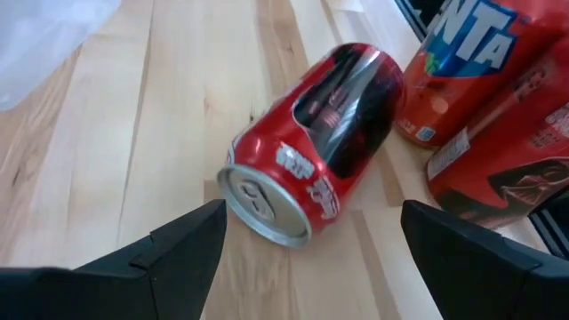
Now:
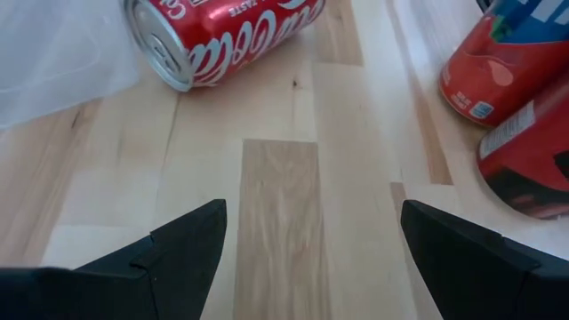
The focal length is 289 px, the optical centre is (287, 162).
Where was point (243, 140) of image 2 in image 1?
[203, 180]
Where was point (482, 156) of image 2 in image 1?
[430, 177]
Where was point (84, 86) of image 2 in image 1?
[24, 138]
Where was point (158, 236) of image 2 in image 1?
on the gripper
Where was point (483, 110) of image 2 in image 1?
[426, 134]
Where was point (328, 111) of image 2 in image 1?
hidden
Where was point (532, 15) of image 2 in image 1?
[457, 54]
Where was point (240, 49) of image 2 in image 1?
moved
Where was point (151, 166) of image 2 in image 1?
[107, 220]
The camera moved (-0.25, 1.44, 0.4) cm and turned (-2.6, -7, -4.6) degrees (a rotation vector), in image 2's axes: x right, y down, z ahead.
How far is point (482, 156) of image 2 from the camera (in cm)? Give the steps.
Same point in image 1: (430, 177)
Lens distortion: small
With the camera's turn undone = (430, 177) rotated by (2.6, 7, 4.6) degrees = (475, 178)
Disparity in y = 178 − 156 = 22 px
Pixels from centre = 178 − 162 = 16 px
Depth = (focal length × move down − pixels from centre × move ahead) / disparity = (289 × 1.44 − 16 × 0.4) / 22 = (416.16 − 6.4) / 22 = 409.76 / 22 = 18.6 cm
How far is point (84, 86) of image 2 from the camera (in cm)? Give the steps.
Same point in image 1: (24, 138)
Lens distortion: small
With the camera's turn undone = (24, 138) rotated by (2.6, 7, 4.6) degrees = (84, 110)
Disparity in y = 110 − 86 = 24 px
Pixels from centre = 110 − 162 = -52 px
Depth = (focal length × move down − pixels from centre × move ahead) / disparity = (289 × 1.44 − (-52) × 0.4) / 24 = (416.16 − (-20.8)) / 24 = 436.96 / 24 = 18.2 cm
